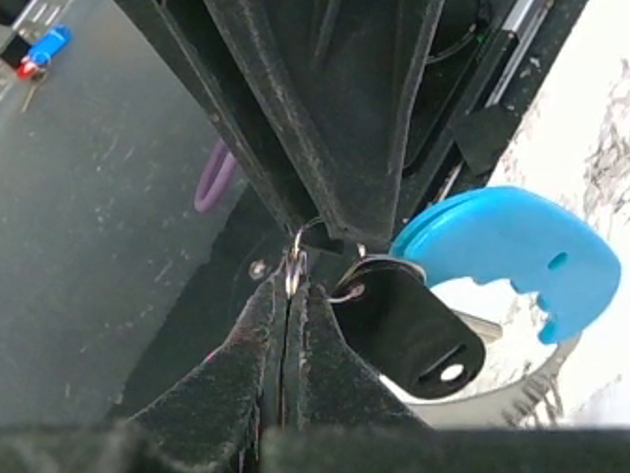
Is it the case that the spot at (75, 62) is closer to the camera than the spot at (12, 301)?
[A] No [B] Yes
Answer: A
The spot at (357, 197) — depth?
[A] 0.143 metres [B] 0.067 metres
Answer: A
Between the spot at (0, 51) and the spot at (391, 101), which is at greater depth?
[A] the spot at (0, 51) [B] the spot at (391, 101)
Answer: A
